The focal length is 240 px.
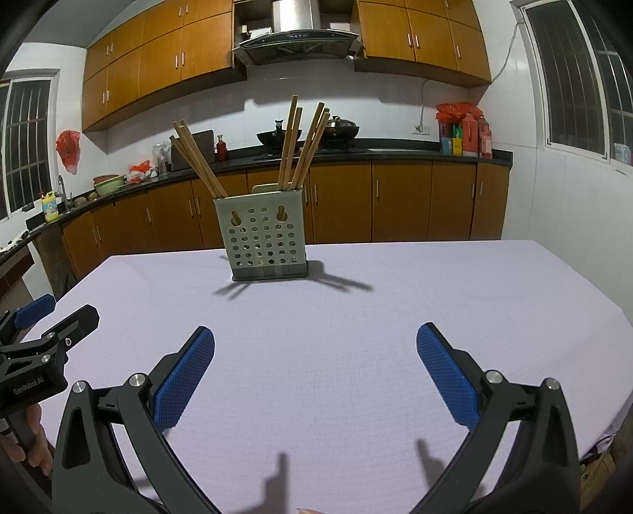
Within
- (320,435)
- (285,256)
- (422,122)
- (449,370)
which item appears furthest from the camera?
(422,122)

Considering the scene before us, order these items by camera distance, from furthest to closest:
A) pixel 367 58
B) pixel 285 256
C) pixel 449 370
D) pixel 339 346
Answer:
pixel 367 58
pixel 285 256
pixel 339 346
pixel 449 370

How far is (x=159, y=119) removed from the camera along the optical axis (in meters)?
1.658

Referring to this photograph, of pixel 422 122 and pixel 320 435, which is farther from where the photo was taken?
pixel 422 122

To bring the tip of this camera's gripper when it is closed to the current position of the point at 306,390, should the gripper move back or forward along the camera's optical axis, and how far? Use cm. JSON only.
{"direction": "forward", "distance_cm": 8.4}

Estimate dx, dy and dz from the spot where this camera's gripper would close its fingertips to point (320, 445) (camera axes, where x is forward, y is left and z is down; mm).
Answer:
(29, -2, 121)

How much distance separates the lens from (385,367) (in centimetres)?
23.1

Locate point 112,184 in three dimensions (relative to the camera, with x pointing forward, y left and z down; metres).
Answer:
(1.586, 1.883, -0.669)

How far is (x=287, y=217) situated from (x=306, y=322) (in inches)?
6.15

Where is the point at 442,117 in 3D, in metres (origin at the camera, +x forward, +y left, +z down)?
(1.659, -1.101, -1.213)

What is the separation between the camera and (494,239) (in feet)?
5.451

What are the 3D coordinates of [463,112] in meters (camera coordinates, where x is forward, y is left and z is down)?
(1.506, -1.233, -1.215)

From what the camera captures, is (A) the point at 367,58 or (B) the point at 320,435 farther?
(A) the point at 367,58

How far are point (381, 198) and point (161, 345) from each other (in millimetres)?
1473

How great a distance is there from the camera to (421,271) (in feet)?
1.312

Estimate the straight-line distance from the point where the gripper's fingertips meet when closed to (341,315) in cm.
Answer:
19.2

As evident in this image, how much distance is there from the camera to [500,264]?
39.9 centimetres

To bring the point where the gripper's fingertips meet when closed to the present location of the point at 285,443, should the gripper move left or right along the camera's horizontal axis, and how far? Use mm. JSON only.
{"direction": "left", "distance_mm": 27}

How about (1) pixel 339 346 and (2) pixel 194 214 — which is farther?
(2) pixel 194 214

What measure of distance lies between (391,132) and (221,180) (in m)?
1.444

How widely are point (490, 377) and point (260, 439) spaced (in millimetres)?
189

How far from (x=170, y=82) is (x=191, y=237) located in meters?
1.246

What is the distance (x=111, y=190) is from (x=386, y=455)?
2.540m

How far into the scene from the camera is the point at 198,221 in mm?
1510

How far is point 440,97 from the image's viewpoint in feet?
5.501

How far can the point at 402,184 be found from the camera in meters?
1.462

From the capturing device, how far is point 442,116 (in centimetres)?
165.3
